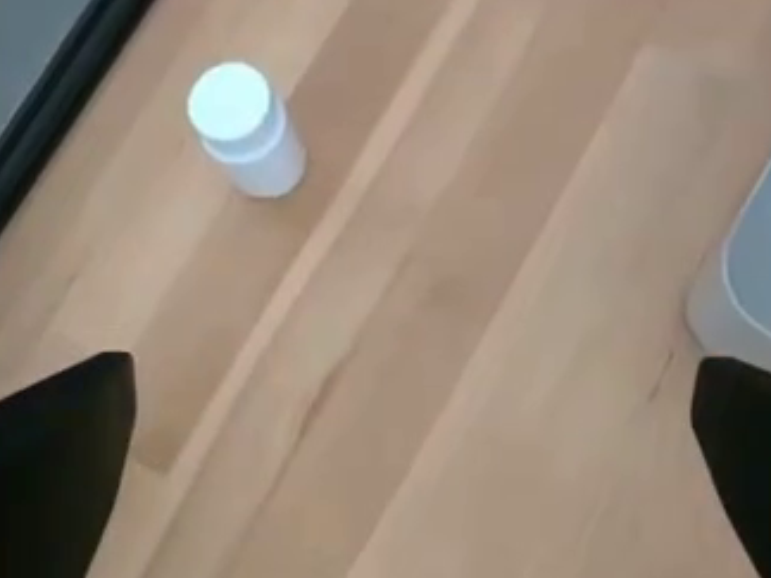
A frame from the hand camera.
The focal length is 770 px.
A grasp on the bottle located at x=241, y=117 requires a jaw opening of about 38 millimetres.
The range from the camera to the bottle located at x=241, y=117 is 323 millimetres.
